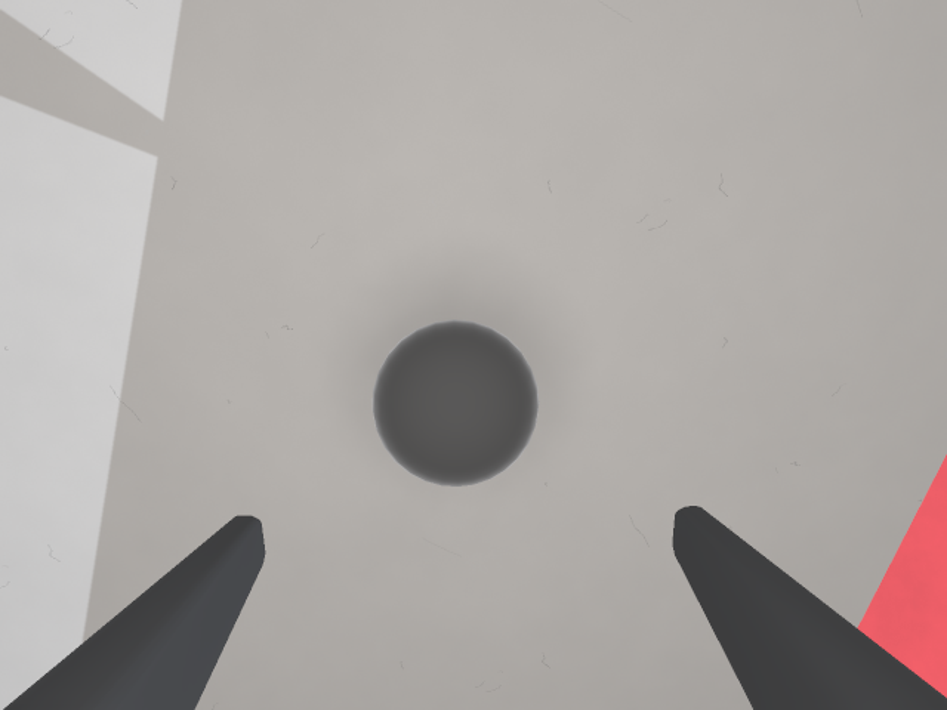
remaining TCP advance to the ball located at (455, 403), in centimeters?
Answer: About 8.9 cm.
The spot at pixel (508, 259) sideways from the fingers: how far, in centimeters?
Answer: 1.9 cm right.
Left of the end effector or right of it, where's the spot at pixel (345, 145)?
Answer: Left.
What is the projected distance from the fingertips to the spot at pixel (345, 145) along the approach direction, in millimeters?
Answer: 155 mm or so.
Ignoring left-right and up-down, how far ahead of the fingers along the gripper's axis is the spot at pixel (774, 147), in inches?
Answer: 6.3 in from the fingertips.
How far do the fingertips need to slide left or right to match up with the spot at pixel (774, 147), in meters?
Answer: Just about 0.132 m right.
